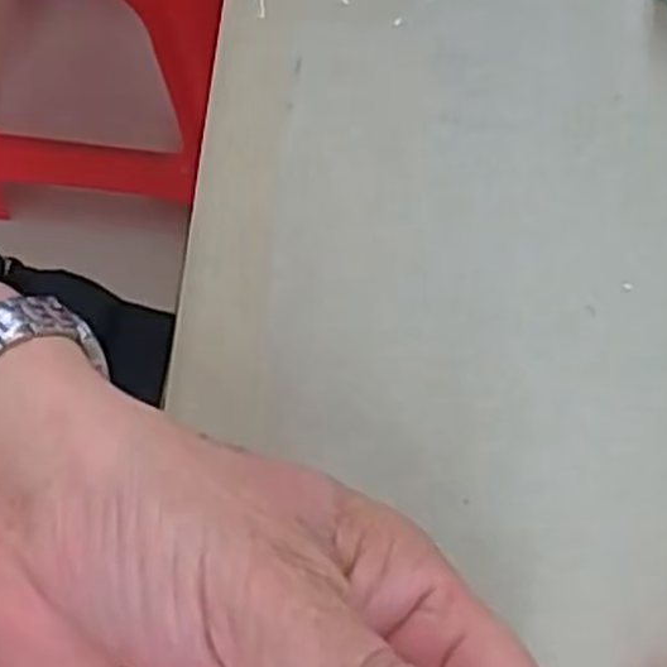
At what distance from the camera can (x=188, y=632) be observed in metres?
0.186

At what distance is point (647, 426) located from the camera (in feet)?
0.857

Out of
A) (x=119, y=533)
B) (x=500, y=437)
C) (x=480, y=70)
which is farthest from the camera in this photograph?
(x=480, y=70)

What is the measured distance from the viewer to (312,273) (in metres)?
0.279

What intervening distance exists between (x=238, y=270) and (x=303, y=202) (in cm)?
2.8

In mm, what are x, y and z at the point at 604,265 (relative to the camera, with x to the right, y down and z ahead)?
(76, -20, 272)

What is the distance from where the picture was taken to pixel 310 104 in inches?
11.60

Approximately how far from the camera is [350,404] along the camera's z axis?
0.872 feet

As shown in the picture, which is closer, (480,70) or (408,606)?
(408,606)

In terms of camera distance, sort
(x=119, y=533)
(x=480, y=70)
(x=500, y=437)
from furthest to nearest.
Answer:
(x=480, y=70) → (x=500, y=437) → (x=119, y=533)

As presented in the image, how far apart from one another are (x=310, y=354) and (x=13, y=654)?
105mm

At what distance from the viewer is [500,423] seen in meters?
0.263

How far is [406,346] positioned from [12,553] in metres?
0.115

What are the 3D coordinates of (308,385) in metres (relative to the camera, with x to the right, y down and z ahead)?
(-0.007, 0.013, 0.268)

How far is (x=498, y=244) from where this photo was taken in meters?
0.277

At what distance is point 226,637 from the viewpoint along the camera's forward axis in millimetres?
185

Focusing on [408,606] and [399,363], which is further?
[399,363]

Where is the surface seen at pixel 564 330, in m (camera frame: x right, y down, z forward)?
(0.063, -0.002, 0.269)

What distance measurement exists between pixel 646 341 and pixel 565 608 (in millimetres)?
73

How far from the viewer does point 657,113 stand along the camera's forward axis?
0.287 m

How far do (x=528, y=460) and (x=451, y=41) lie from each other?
0.428 feet

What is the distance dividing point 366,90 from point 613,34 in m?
0.079
